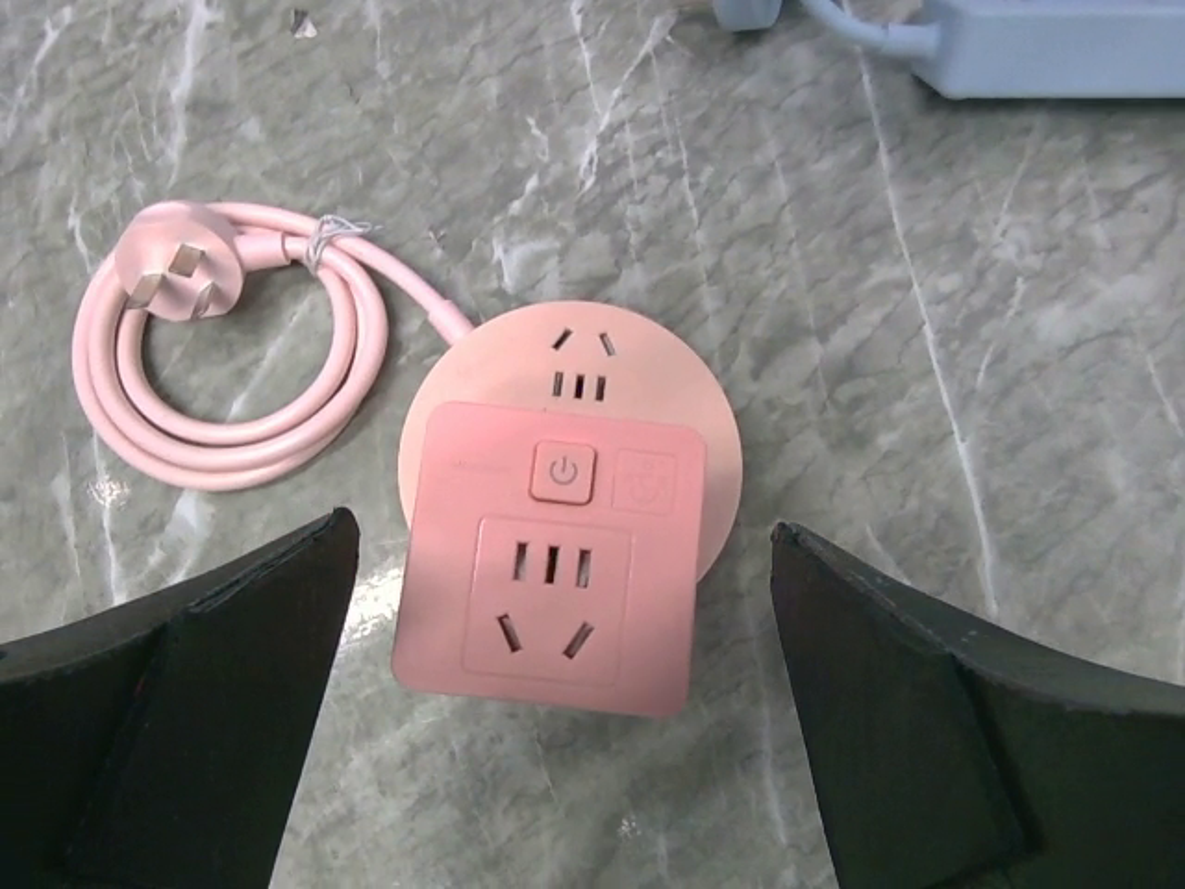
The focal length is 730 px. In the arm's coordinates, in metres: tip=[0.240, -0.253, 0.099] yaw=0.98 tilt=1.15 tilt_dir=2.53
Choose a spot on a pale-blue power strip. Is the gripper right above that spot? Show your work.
Pale-blue power strip: at (969, 47)
Going straight down, the gripper lands at: (561, 535)
Gap right in the image ≈ 0.130 m
Gap up in the image ≈ 0.171 m
Image right, in the arm's axes = (cos(yaw), sin(yaw)) = (cos(0.98), sin(0.98)) = (0.557, 0.830)
Image up, in the arm's axes = (-sin(yaw), cos(yaw)) = (-0.830, 0.557)
Move = gap right * image right + gap up * image up = 0.130 * (0.557, 0.830) + 0.171 * (-0.830, 0.557) = (-0.070, 0.203) m
Target = tip + move = (0.240, -0.253) + (-0.070, 0.203) = (0.170, -0.050) m
Distance to move = sqrt((-0.070)^2 + 0.203^2) = 0.215 m
Lined up (within 0.02 m)? 0.215 >= 0.02, so no
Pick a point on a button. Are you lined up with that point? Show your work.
Button: at (561, 480)
Going straight down, the gripper lands at: (561, 535)
Gap right in the image ≈ -0.001 m
Gap up in the image ≈ 0.010 m
Image right, in the arm's axes = (cos(yaw), sin(yaw)) = (cos(0.98), sin(0.98)) = (0.557, 0.830)
Image up, in the arm's axes = (-sin(yaw), cos(yaw)) = (-0.830, 0.557)
Move = gap right * image right + gap up * image up = -0.001 * (0.557, 0.830) + 0.010 * (-0.830, 0.557) = (-0.009, 0.005) m
Target = tip + move = (0.240, -0.253) + (-0.009, 0.005) = (0.231, -0.248) m
Distance to move = sqrt((-0.009)^2 + 0.005^2) = 0.010 m
Lined up (within 0.02 m)? 0.010 < 0.02, so yes
